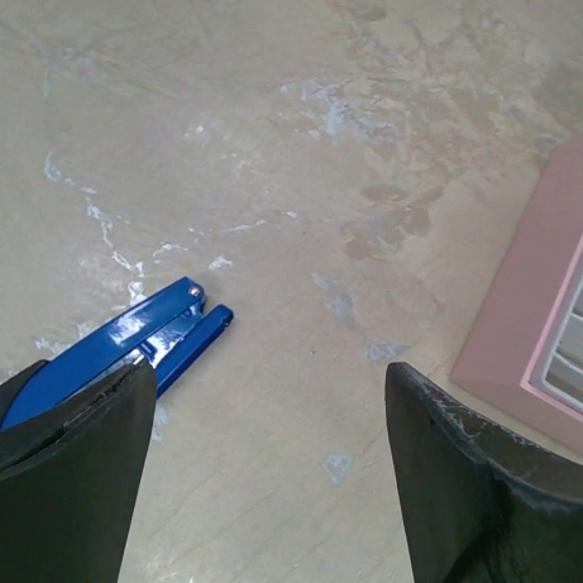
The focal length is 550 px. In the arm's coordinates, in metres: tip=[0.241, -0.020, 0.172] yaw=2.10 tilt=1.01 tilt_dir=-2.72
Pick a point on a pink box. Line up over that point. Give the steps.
Pink box: at (536, 280)
Spot straight below the gripper: (231, 377)
Gap right in the image ≈ 0.155 m
Gap up in the image ≈ 0.049 m
Image right, in the arm's axes = (cos(yaw), sin(yaw)) = (cos(2.10), sin(2.10)) = (-0.505, 0.863)
Image up, in the arm's axes = (-sin(yaw), cos(yaw)) = (-0.863, -0.505)
Move = gap right × image right + gap up × image up = 0.155 × (-0.505, 0.863) + 0.049 × (-0.863, -0.505) = (-0.121, 0.109) m
Target = tip + move = (0.241, -0.020) + (-0.121, 0.109) = (0.120, 0.089) m
Length of the move = √((-0.121)² + 0.109²) = 0.163 m
Lined up already (within 0.02 m)? 0.163 ≥ 0.02, so no
